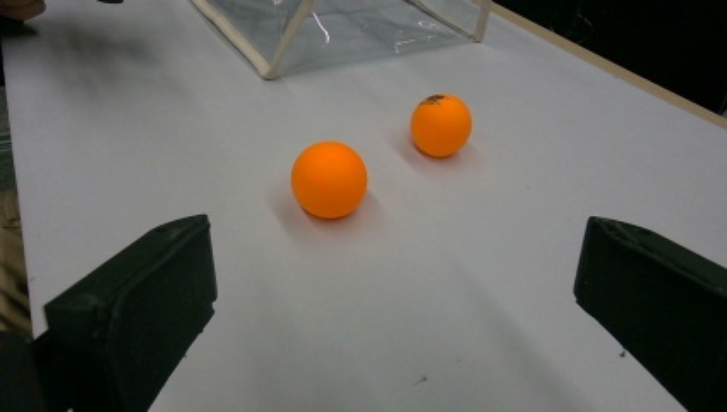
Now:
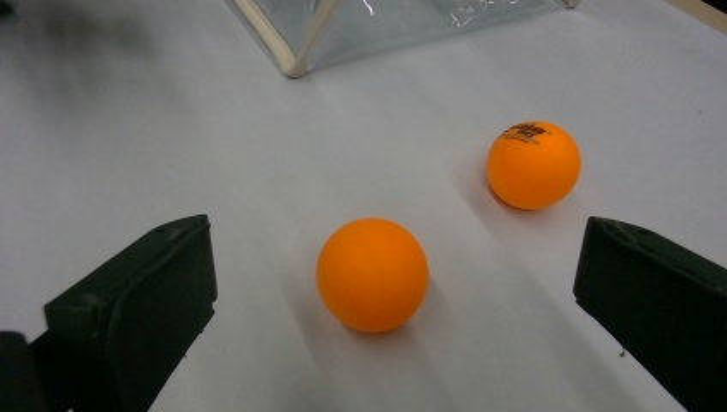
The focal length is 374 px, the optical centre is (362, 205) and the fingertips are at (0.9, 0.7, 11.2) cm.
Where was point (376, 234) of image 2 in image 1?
[332, 149]
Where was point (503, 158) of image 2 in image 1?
[419, 119]
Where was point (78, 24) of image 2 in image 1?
[93, 42]
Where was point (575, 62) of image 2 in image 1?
[479, 75]
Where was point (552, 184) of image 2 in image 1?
[453, 135]
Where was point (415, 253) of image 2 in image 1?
[358, 161]
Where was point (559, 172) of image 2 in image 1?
[457, 126]
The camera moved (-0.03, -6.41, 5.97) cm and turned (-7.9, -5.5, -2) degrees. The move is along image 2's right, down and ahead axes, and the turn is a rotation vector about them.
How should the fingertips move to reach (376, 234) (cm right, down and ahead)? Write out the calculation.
Match in image 1: (332, 149)
Lens distortion: small
With the camera's turn undone = (332, 149) rotated by (7.9, 5.5, 2) degrees = (371, 95)
Disparity in y = 95 - 234 = -139 px
Pixels from centre = 95 - 205 = -110 px
Depth = (focal length * move down - pixels from centre * move ahead) / disparity = (374 * (-6.41) - (-110) * 5.97) / (-139) = (-2397.34 - (-656.7)) / (-139) = -1740.64 / (-139) = 12.5 cm
Right of the camera = (x - centre x) * depth / focal length = (376 - 362) * 12.5 / 374 = 0.5 cm
Down from the camera = (y - centre y) * depth / focal length = (234 - 205) * 12.5 / 374 = 1.0 cm
Offset = (right, down, depth) - fingertips = (0.5, 1.0, 12.5) - (0.9, 0.7, 11.2) = (-0.4, 0.3, 1.3) cm
Would the fingertips close on that exact spot? maybe
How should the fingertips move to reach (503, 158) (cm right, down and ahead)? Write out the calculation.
Match in image 1: (419, 119)
Lens distortion: small
With the camera's turn undone = (419, 119) rotated by (7.9, 5.5, 2) degrees = (464, 63)
Disparity in y = 63 - 158 = -95 px
Pixels from centre = 63 - 205 = -142 px
Depth = (focal length * move down - pixels from centre * move ahead) / disparity = (374 * (-6.41) - (-142) * 5.97) / (-95) = (-2397.34 - (-847.74)) / (-95) = -1549.6 / (-95) = 16.3 cm
Right of the camera = (x - centre x) * depth / focal length = (503 - 362) * 16.3 / 374 = 6.1 cm
Down from the camera = (y - centre y) * depth / focal length = (158 - 205) * 16.3 / 374 = -2.0 cm
Offset = (right, down, depth) - fingertips = (6.1, -2.0, 16.3) - (0.9, 0.7, 11.2) = (5.2, -2.7, 5.1) cm
Would the fingertips close on that exact spot? no
